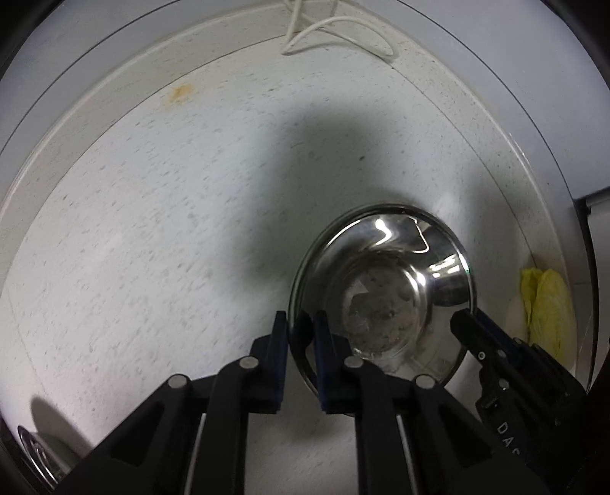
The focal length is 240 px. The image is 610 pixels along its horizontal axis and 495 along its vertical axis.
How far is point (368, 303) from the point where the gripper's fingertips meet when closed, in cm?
4.8

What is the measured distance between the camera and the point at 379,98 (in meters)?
0.188

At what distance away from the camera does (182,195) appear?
15.1 centimetres

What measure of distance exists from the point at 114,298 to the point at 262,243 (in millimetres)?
123

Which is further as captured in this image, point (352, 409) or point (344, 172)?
point (344, 172)

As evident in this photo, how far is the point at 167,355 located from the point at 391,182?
0.216m

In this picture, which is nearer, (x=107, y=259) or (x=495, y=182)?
(x=107, y=259)

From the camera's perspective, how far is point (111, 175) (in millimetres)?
143

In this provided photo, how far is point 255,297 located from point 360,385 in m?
0.098

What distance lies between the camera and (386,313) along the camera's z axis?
0.150 m

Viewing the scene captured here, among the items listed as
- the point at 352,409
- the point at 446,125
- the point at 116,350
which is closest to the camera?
the point at 352,409

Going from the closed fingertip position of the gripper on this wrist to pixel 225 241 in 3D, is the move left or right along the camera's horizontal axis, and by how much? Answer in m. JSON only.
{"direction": "left", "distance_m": 0.051}

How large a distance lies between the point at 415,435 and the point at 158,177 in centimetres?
21.1

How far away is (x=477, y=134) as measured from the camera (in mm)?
205

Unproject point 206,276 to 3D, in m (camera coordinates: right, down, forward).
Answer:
(-0.064, 0.013, 0.147)

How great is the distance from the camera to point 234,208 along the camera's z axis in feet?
0.512

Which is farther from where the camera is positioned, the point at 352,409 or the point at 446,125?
the point at 446,125

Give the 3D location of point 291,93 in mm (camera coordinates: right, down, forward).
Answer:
(-10, -148, 175)

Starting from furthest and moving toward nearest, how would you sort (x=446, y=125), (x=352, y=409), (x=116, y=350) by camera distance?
1. (x=446, y=125)
2. (x=116, y=350)
3. (x=352, y=409)

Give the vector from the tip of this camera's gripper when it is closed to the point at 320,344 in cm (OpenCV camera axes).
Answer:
(0.8, 0.1, -4.0)

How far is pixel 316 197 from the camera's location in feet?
0.533

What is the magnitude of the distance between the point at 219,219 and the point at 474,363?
0.854ft

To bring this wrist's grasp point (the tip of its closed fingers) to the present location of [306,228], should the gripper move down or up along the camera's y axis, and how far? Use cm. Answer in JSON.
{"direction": "up", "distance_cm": 5.4}

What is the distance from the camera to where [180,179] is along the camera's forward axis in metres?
0.152

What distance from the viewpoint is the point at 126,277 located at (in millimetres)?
137

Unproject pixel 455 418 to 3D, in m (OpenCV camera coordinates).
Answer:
(0.047, 0.049, 0.047)

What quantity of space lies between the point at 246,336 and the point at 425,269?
128 mm
